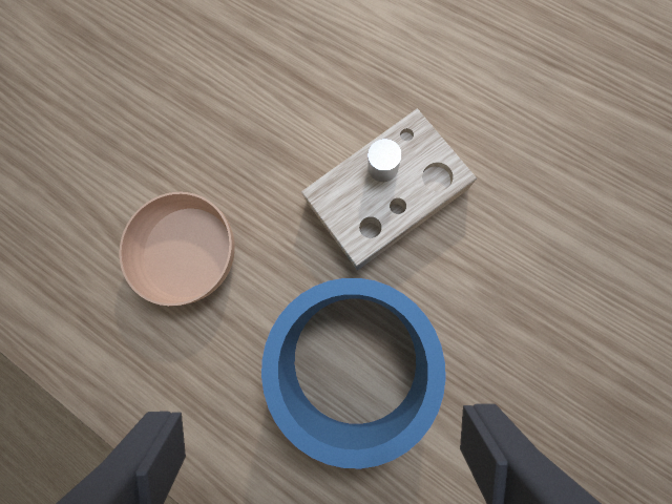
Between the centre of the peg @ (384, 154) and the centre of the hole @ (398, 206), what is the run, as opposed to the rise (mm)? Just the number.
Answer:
26
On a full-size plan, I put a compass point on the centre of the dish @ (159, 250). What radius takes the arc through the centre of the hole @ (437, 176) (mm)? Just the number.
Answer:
168
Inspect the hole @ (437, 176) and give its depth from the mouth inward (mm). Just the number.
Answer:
7
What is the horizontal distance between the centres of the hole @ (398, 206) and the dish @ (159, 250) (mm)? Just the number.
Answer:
140
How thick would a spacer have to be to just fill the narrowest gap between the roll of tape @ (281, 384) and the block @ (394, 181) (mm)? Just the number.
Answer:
10
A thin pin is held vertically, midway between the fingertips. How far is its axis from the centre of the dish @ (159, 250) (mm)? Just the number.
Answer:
128
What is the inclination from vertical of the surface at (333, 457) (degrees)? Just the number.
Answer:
90
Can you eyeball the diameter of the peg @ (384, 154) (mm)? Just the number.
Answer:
19
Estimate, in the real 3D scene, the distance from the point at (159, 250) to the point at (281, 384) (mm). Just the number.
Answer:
128
